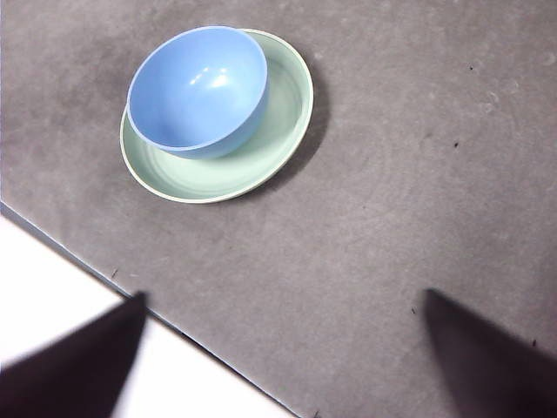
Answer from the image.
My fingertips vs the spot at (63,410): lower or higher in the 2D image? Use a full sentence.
The fingertips are higher in the 2D image.
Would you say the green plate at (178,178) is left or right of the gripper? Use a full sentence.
The green plate at (178,178) lies to the gripper's left.
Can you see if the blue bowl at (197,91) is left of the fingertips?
yep
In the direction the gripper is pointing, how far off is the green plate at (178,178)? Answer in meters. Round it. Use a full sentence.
Along the gripper's pointing direction, the green plate at (178,178) lies ahead of the fingertips by 0.27 meters.
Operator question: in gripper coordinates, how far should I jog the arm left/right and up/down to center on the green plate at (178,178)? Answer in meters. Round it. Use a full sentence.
The sideways and vertical offset from the gripper's axis to the green plate at (178,178) is 0.11 meters left and 0.04 meters down.
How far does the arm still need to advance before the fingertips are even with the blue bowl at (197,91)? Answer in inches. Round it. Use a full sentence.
The blue bowl at (197,91) lies ahead of the gripper tips, along the gripper axis, by 13 inches.
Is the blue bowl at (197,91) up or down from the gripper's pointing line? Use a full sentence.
To aim directly at the blue bowl at (197,91), the end effector must shift, in its own frame, up.
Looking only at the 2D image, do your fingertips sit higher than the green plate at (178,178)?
Nope.
